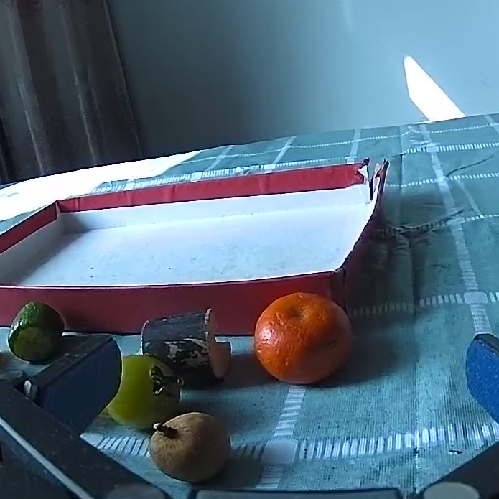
Which one is less deep in the scene, the red box or the orange?
A: the orange
B: the red box
=> A
Depth reading at the green tomato at column 146, row 398?
A: 20.8 centimetres
B: 10.5 centimetres
=> A
Across, is the orange bigger than 3 centimetres?
A: Yes
B: No
=> A
